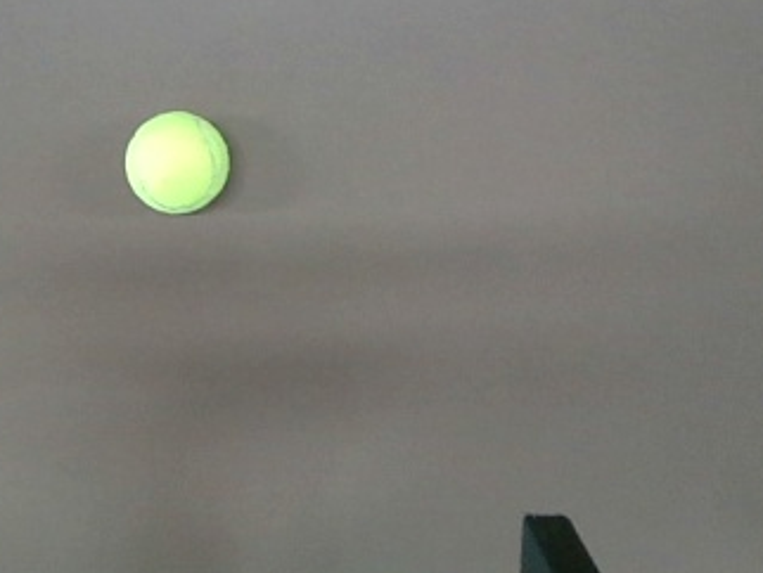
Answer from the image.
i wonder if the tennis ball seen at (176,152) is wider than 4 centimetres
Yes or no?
Yes
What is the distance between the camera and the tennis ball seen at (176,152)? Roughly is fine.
The tennis ball seen at (176,152) sits about 58 centimetres away.
